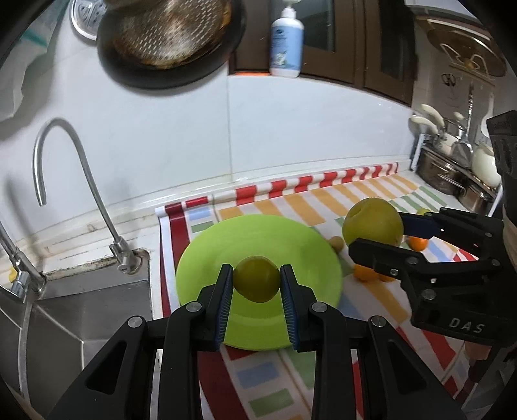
> quick check: the small green fruit or the green plate closer to cam?
the small green fruit
> Before I pick it up, is the small green fruit wider than 7.4 cm? Yes or no?
no
